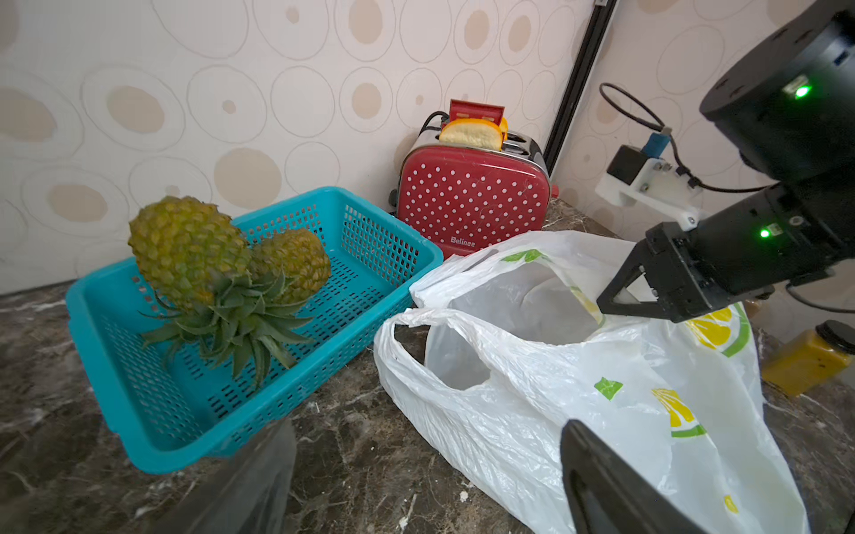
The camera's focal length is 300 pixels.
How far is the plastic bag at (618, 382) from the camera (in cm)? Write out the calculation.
Actual size: about 35.3 cm
Edges: (381, 382), (759, 382)
Apparent size = 759 - 381 = 378 px
Depth = focal length * actual size / apparent size = 300 * 35.3 / 378 = 28.0 cm
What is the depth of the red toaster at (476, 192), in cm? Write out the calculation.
Actual size: about 24.5 cm
Edges: (405, 157), (542, 224)
Apparent size = sqrt((542 - 405)^2 + (224 - 157)^2) = 153 px
Depth = focal length * actual size / apparent size = 300 * 24.5 / 153 = 48.0 cm
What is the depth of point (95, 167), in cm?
42.1
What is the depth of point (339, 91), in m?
0.52
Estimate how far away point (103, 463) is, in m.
0.29
